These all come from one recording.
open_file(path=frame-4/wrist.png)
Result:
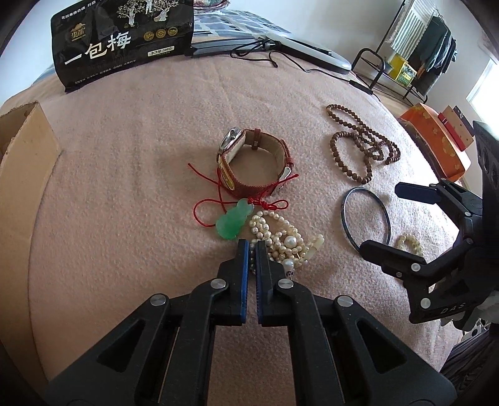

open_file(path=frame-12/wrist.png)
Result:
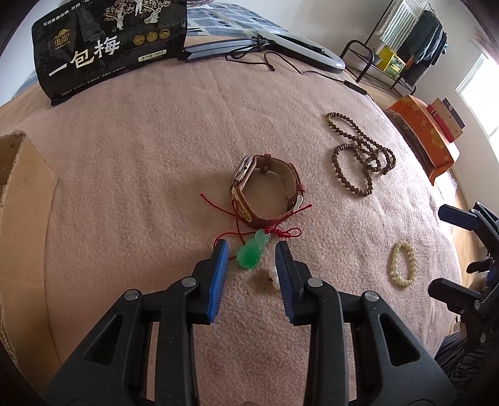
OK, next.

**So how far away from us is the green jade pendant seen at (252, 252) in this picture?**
roughly 12.8 cm

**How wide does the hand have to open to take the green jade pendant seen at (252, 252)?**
roughly 1.5 cm

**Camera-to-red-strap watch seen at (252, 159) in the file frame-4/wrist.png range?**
roughly 15.9 cm

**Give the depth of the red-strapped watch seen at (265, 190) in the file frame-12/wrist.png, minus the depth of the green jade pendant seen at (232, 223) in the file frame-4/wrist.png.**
3.7 cm

